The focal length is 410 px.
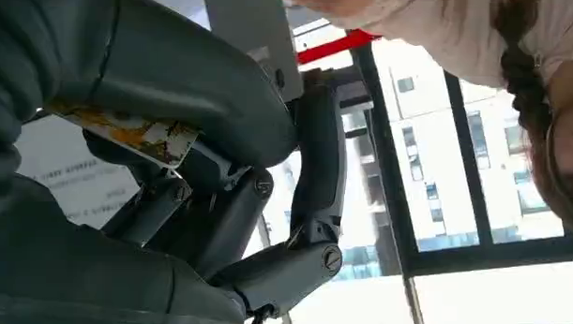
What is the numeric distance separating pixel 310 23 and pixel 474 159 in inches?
66.30

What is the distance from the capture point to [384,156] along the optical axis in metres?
3.329

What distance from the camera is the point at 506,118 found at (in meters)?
3.041

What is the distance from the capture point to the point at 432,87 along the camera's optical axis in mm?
3190

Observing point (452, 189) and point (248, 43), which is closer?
point (248, 43)

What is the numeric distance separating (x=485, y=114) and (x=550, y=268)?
1.295 metres

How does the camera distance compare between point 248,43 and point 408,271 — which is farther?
point 408,271

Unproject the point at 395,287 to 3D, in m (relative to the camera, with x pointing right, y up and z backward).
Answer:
(0.965, -1.108, -3.524)

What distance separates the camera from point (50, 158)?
10.134 feet

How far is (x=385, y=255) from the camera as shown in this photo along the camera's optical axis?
3.522 m

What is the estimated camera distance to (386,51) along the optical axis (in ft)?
10.780

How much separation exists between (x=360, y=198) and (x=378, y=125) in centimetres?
66.2

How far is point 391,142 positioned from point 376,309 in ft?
4.996

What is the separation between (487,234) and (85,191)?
310.1cm

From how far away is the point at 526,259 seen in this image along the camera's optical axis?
302.2 centimetres

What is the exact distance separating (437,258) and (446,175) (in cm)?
70.5

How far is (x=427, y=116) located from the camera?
3229mm

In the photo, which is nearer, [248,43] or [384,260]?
[248,43]

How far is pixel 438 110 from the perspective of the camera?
3.193 m

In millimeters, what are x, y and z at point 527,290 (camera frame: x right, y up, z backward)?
(1917, -1025, -3112)

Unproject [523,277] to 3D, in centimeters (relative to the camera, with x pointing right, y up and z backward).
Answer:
(188.4, -91.9, -311.2)
